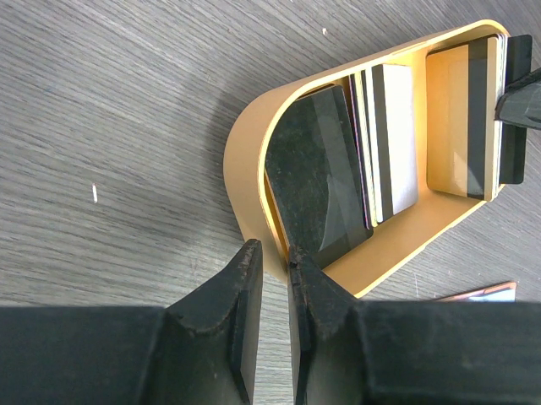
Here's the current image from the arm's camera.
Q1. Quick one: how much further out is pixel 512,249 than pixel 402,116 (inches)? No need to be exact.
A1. Around 5 in, I think.

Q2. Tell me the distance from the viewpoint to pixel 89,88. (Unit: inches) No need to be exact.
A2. I'd estimate 6 in.

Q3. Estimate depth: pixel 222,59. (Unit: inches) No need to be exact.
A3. Pixel 222,59 sits about 7 in away.

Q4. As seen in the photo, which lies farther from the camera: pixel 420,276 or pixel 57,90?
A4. Pixel 420,276 is further.

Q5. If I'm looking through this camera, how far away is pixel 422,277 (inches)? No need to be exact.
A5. It's 10 in away.

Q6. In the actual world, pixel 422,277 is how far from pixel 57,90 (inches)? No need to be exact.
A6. They're about 10 in apart.

